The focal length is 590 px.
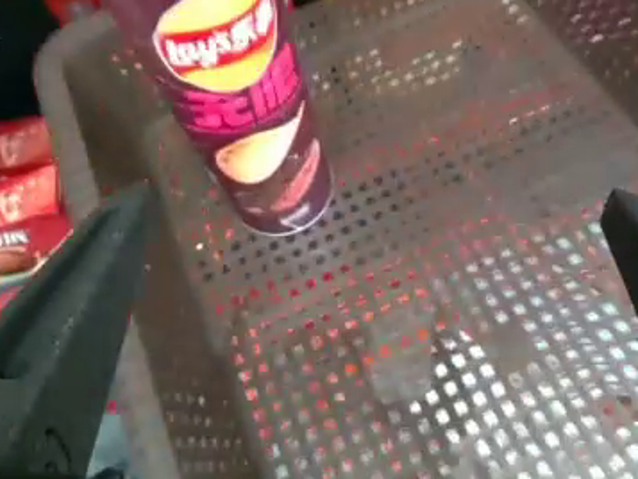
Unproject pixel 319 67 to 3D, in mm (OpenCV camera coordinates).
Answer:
(0, -121, 408)

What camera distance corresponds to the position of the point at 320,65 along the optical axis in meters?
0.408

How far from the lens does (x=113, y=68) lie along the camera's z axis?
0.364 metres

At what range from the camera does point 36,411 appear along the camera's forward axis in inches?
2.95

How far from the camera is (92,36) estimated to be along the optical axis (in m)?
0.349

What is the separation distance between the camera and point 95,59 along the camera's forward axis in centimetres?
35.5

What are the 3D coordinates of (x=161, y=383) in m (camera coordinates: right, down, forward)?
(-0.073, 0.067, 0.277)

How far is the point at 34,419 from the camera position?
75 mm

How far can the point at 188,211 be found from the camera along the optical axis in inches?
14.94

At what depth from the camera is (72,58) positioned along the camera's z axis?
345 millimetres

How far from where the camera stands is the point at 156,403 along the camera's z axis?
0.872ft
